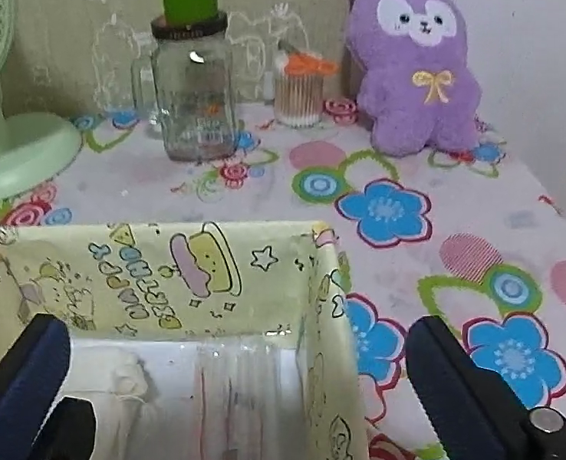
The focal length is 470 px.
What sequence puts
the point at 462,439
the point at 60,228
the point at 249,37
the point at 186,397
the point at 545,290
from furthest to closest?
the point at 249,37, the point at 545,290, the point at 186,397, the point at 60,228, the point at 462,439

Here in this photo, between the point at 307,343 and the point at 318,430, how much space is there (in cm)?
5.3

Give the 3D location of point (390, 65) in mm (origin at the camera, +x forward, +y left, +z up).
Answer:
(451, -112, 164)

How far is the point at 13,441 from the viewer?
73mm

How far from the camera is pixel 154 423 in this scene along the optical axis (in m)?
0.243

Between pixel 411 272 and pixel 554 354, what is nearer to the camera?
pixel 554 354

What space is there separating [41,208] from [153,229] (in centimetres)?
24.4

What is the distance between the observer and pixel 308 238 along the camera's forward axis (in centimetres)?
23.9

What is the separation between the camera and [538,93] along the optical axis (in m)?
0.614

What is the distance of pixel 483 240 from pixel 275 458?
249mm

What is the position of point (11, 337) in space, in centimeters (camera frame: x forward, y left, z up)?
(24.2, 15.8, -6.7)

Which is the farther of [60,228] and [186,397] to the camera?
[186,397]

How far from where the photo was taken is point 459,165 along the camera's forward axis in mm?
463

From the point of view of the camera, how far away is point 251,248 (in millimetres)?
240

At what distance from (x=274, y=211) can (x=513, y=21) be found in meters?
0.439

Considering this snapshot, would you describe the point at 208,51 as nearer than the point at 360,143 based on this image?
Yes

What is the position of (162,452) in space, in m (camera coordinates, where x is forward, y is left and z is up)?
(0.230, 0.062, -0.122)

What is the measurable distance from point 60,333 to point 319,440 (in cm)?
12.9

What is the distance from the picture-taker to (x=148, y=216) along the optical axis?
0.404m

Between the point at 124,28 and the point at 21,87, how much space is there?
0.547 feet

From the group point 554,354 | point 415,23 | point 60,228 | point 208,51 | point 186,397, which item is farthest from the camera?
point 415,23

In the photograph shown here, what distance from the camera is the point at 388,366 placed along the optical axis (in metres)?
0.285

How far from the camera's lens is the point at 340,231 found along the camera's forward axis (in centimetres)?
38.5
